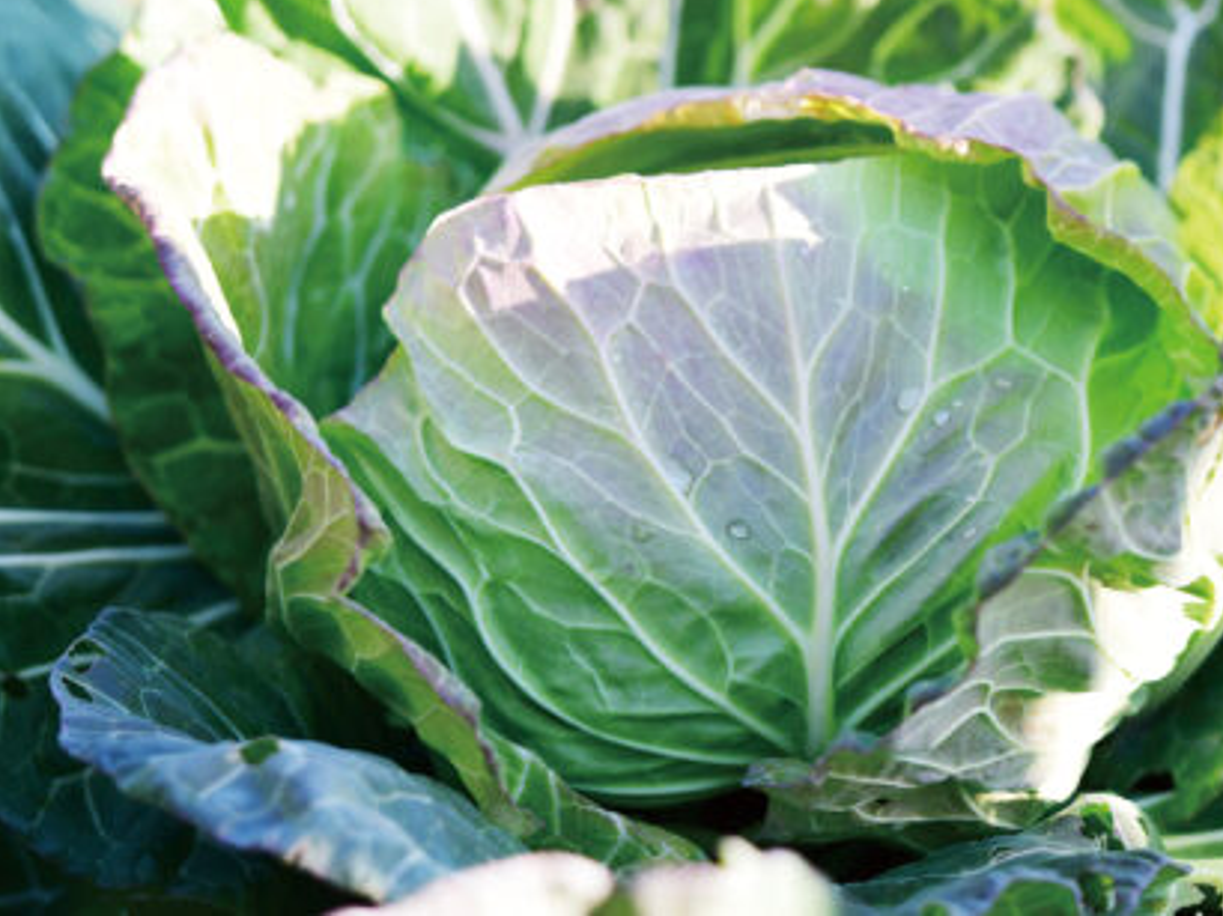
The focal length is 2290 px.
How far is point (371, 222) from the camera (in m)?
0.587
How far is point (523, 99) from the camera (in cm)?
62.6
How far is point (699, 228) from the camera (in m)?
0.482
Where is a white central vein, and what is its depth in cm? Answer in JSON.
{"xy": [821, 520], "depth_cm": 49.5}
